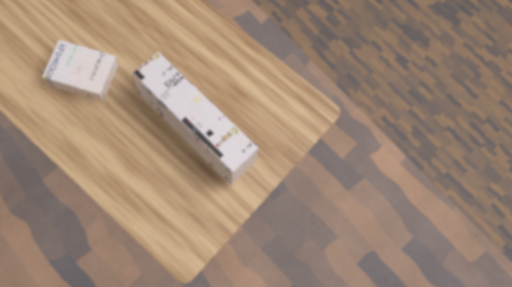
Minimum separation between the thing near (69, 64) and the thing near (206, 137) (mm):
33
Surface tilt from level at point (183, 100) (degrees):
0
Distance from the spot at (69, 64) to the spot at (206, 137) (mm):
178
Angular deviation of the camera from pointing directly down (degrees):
18
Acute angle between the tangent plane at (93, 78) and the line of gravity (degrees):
90
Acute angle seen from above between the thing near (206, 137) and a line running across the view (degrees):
45
